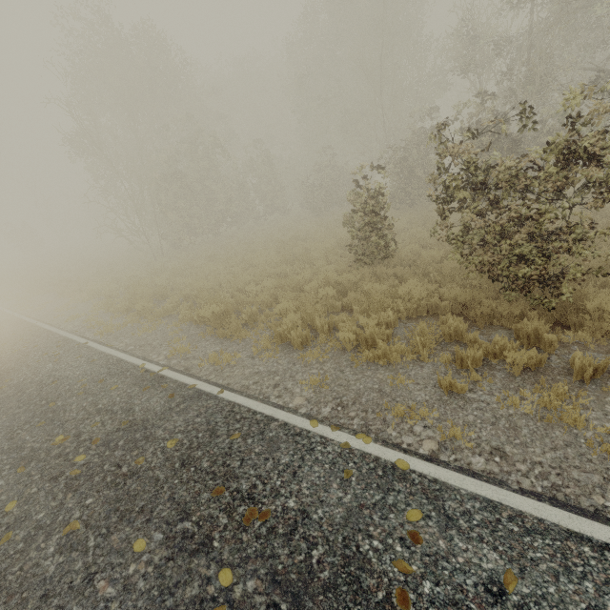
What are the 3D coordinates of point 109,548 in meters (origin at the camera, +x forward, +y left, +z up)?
(3.03, 1.95, -2.42)

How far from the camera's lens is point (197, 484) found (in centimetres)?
355

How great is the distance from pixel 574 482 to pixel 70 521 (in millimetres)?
5309

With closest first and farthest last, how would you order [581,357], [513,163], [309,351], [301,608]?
[301,608] → [581,357] → [513,163] → [309,351]

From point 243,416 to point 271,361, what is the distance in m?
1.68

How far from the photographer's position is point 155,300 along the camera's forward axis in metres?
11.6

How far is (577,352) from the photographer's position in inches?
171

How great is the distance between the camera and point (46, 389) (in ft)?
20.8

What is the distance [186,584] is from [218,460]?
50.6 inches

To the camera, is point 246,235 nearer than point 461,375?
No

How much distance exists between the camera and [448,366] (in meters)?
4.95

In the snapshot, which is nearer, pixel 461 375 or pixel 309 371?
pixel 461 375

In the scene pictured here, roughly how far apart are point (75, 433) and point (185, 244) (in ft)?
62.7

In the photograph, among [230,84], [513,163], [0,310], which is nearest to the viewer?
[513,163]

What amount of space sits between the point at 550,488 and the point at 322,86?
3157 centimetres

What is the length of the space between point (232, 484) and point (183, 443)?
1.13 metres

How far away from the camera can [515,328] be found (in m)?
5.08

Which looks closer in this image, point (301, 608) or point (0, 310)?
point (301, 608)

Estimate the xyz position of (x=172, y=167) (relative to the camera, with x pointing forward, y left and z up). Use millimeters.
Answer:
(18828, 8149, 8502)

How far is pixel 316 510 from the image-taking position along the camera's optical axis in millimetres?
3033

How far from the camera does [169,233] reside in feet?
61.9

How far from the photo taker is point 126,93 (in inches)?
709
